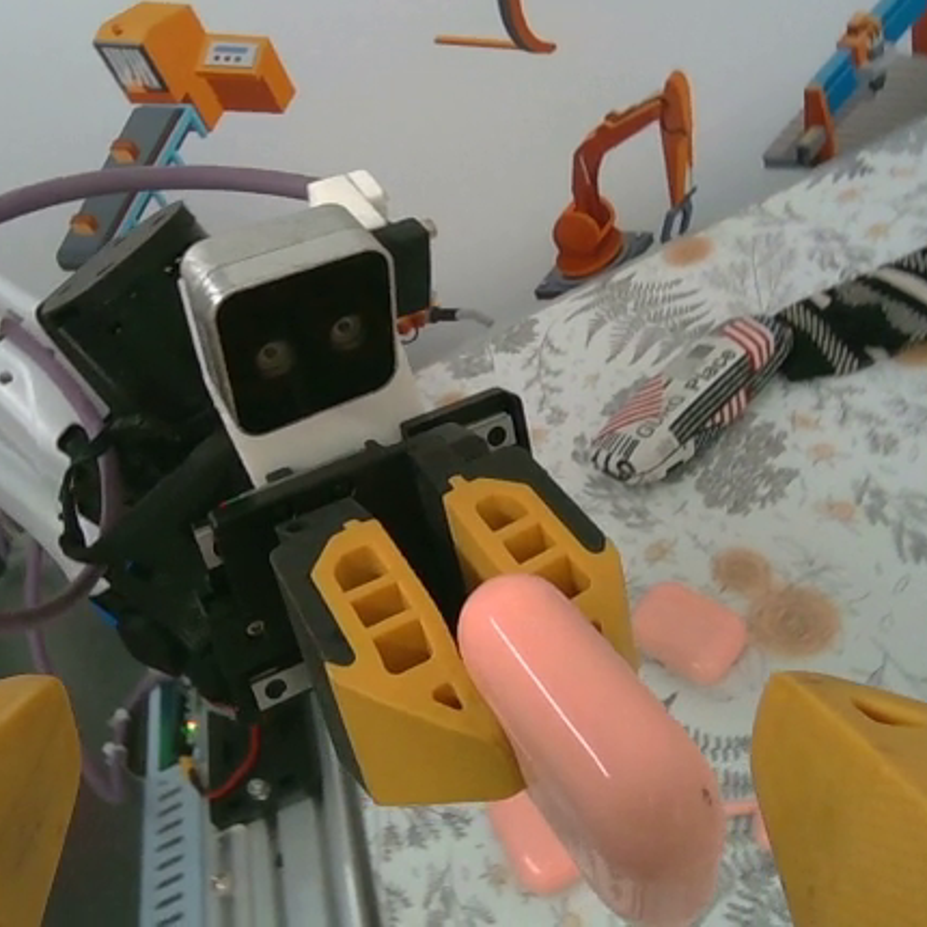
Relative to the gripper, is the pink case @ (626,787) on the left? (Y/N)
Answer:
N
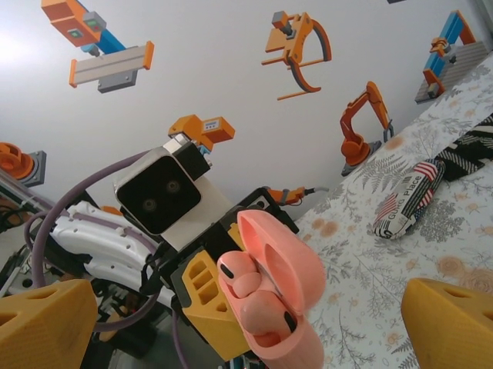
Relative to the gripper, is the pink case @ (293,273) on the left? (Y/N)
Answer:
N
